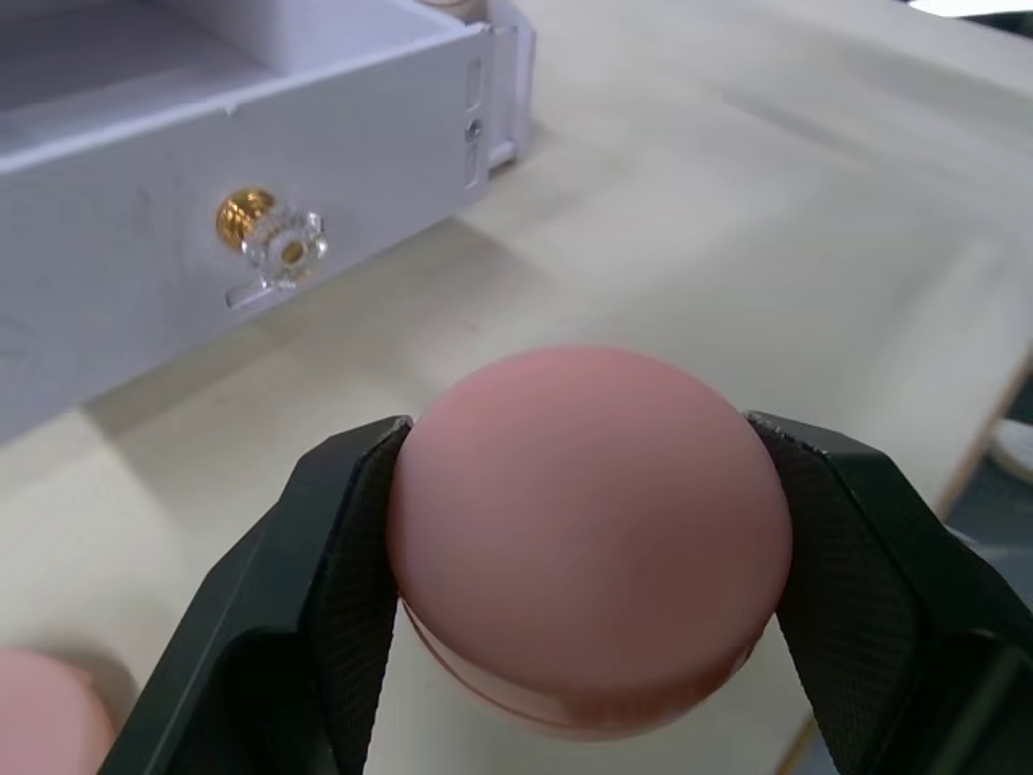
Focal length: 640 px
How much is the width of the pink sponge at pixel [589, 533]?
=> 5.0cm.
